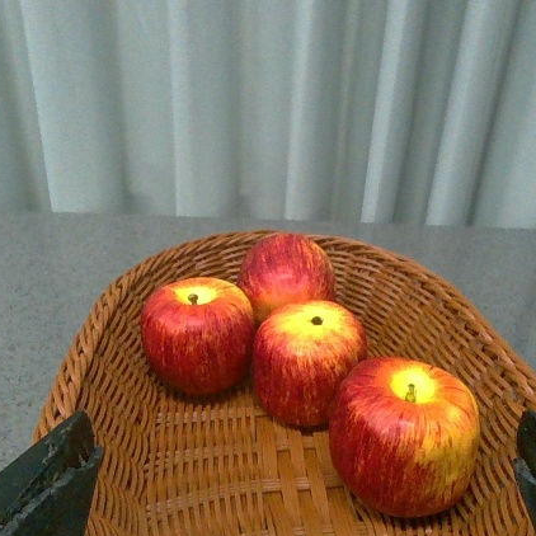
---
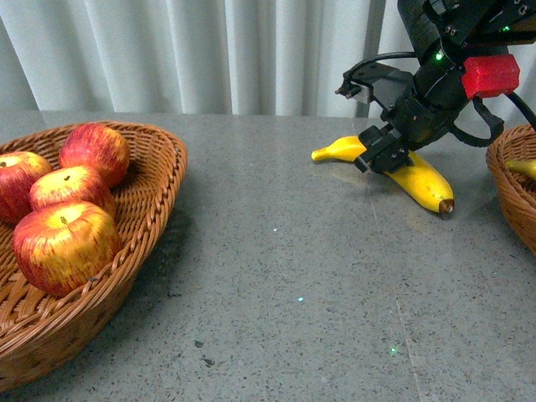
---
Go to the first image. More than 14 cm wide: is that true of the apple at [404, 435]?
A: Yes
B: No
B: No

